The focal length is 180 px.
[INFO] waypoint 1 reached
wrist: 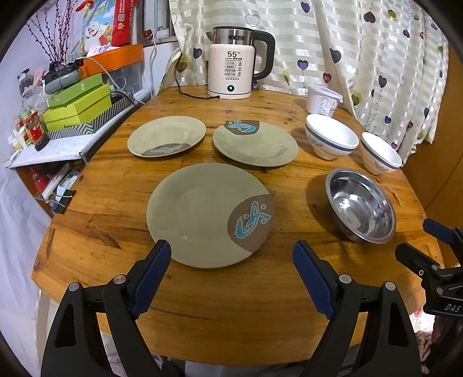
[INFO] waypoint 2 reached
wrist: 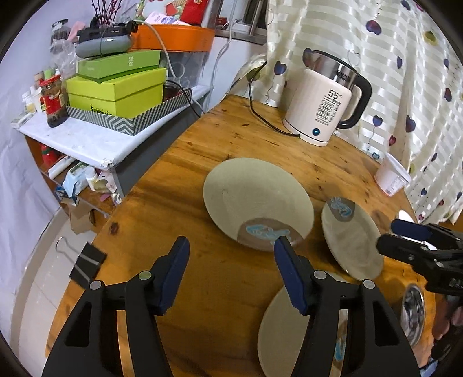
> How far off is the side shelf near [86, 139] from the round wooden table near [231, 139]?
29.9 cm.
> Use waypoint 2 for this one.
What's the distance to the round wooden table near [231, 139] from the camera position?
33.3 cm.
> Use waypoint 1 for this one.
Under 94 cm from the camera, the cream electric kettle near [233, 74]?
Yes.
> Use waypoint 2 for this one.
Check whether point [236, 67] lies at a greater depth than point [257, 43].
Yes.
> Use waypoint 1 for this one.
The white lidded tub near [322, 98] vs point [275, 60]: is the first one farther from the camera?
No.
